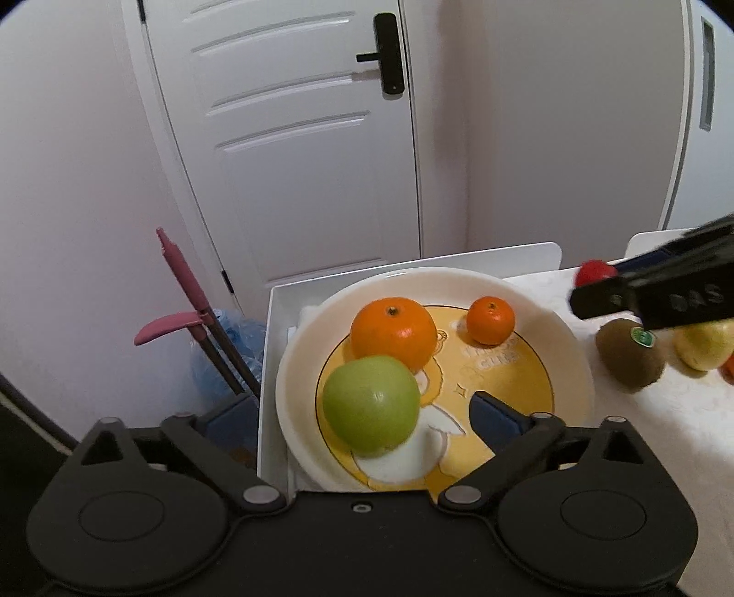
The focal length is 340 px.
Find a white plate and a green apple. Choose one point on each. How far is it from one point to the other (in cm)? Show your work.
White plate: pixel (541, 328), depth ~ 23.0 cm
Green apple: pixel (373, 394), depth ~ 17.0 cm
Gap across the image ~ 13.1 cm
Depth gap = 23.0 - 17.0 = 6.0 cm
Total distance = sqrt(gap across the image**2 + depth gap**2) = sqrt(13.1**2 + 6.0**2) = 14.4 cm
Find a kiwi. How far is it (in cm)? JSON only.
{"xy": [631, 351], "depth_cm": 19.1}
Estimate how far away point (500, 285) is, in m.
0.26
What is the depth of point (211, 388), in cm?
80.2
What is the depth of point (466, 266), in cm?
28.9
